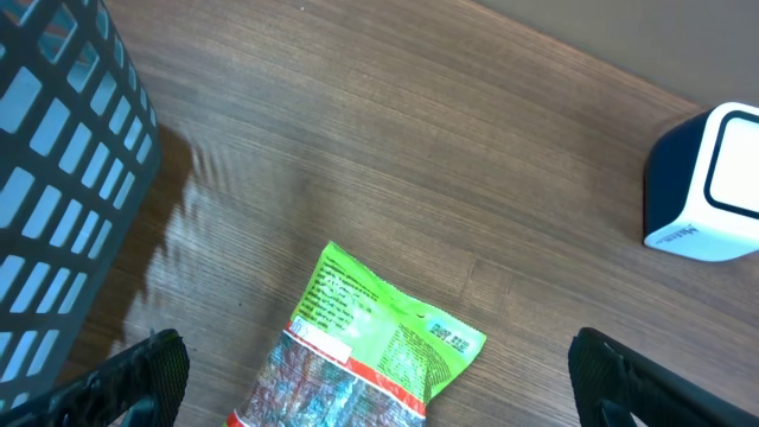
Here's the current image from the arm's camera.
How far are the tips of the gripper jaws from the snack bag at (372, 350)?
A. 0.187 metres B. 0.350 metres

A

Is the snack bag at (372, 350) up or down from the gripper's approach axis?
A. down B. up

A

